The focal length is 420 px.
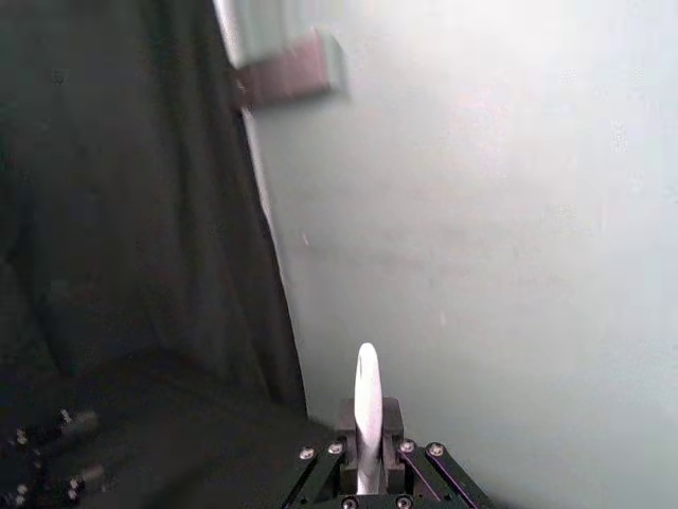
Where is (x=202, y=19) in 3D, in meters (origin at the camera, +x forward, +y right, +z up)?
(0.854, -0.279, 0.487)

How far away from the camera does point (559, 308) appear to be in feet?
2.113

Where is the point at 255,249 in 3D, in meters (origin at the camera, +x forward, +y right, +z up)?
(0.976, -0.192, 0.014)

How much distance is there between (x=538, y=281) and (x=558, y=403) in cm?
21.7

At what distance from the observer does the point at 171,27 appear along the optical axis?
2.720 ft

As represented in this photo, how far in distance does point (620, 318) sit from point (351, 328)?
51.5 cm

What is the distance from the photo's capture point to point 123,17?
0.785m

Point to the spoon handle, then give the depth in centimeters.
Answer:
[368, 407], 14.6 centimeters

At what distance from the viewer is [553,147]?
0.582 metres

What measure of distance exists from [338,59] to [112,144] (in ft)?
1.549

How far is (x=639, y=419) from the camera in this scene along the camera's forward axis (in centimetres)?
62.2

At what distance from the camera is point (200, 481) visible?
52.1 cm

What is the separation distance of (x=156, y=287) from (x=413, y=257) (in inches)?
22.41

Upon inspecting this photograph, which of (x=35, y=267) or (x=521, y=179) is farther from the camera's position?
(x=35, y=267)

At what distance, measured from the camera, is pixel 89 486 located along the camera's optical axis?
0.419 m

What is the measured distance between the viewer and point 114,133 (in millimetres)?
818

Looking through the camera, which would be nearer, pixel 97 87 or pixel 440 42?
pixel 440 42

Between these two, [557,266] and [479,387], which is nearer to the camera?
[557,266]
